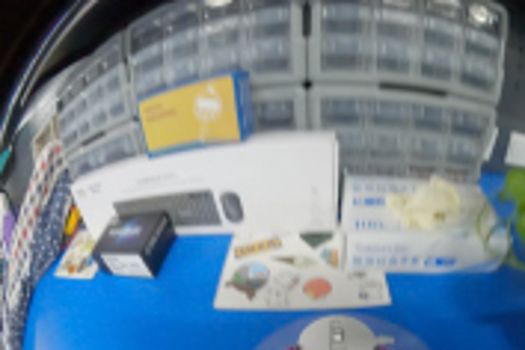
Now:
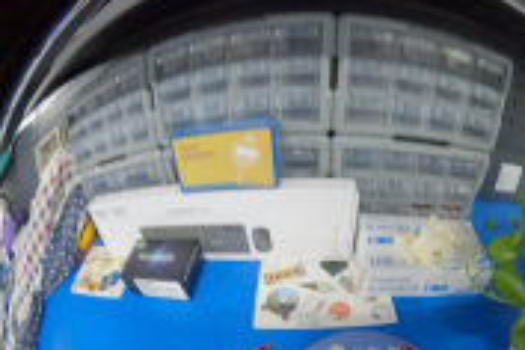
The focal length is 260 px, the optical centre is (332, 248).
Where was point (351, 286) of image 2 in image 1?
[335, 260]
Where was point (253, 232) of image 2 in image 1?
[222, 199]
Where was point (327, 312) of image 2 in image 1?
[302, 290]
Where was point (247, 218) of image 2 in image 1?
[214, 181]
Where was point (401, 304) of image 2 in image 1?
[397, 281]
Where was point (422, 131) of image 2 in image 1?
[413, 78]
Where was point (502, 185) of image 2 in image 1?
[513, 158]
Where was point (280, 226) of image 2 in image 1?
[251, 190]
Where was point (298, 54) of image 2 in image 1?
[267, 7]
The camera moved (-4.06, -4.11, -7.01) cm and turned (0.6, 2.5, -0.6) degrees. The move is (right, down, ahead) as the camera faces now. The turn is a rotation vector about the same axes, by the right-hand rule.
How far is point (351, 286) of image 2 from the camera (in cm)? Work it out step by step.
Match in image 1: (335, 260)
Lens distortion: small
Without the rotation = (335, 260) rotated by (-0.6, -2.5, 0.6) degrees = (324, 263)
Shift in x = 324 - 351 = -27 px
Pixels from centre = 324 - 332 = -8 px
Depth = (focal length * move right - pixels from centre * move ahead) / shift = (260 * (-4.06) - (-8) * (-7.01)) / (-27) = (-1055.6 - 56.08) / (-27) = -1111.68 / (-27) = 41.2 cm
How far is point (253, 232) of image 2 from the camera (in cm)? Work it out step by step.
Match in image 1: (222, 199)
Lens distortion: too large to triangulate
Depth: about 39.4 cm
